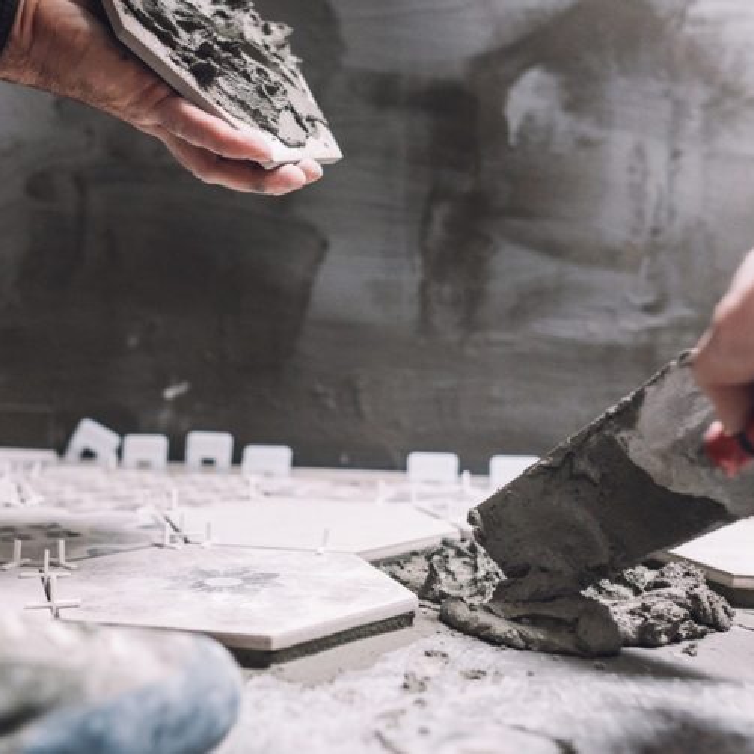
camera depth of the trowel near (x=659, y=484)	16.9 in.
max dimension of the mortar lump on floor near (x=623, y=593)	5.9 in.
